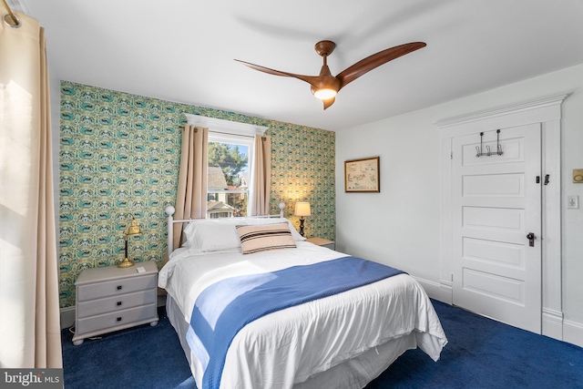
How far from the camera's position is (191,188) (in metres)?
3.22

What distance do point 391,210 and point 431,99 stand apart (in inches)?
62.3

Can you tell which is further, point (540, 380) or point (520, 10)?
point (540, 380)

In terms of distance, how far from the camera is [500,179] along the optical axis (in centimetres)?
279

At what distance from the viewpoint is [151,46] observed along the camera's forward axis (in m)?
2.00

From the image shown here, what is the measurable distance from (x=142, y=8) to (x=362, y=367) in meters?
2.72

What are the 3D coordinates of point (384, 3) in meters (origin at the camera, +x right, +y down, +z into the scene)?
(0.56, -1.15, 1.56)

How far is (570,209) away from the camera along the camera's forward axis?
2.39 meters

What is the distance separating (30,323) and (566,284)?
3915 millimetres

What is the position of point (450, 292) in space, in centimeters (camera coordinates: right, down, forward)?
(198, 122, 321)

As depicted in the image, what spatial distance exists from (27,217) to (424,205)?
3744 mm

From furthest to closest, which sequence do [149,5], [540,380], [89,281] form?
[89,281] > [540,380] > [149,5]

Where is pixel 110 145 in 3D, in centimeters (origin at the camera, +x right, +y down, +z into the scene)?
(-197, -53, 281)

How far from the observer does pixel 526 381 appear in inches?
75.4

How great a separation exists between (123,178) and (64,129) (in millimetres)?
681

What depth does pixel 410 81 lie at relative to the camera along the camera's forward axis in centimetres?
259

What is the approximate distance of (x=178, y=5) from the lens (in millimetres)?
1569

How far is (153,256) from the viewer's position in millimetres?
3049

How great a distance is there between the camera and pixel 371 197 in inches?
163

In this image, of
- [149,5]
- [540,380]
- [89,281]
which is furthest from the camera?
[89,281]

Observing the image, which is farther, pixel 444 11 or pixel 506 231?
pixel 506 231

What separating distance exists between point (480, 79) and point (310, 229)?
9.73 ft

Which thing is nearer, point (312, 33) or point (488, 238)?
point (312, 33)
